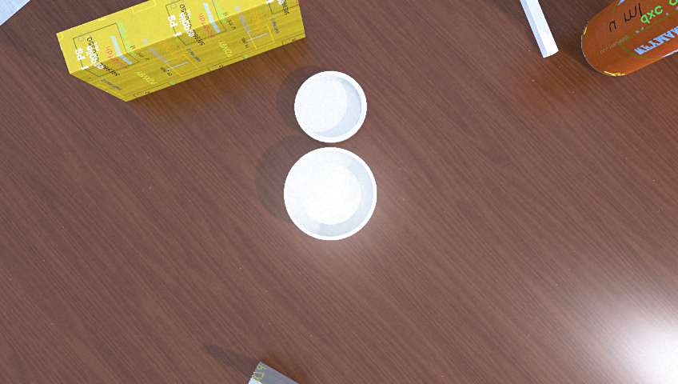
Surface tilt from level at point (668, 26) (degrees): 90
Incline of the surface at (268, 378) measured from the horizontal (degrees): 90
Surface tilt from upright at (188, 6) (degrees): 90
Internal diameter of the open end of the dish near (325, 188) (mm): 79
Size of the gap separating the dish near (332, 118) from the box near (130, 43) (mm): 43
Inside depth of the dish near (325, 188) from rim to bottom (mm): 14
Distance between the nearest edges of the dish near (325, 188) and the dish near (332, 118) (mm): 8
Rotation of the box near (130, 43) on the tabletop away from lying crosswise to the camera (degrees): 20
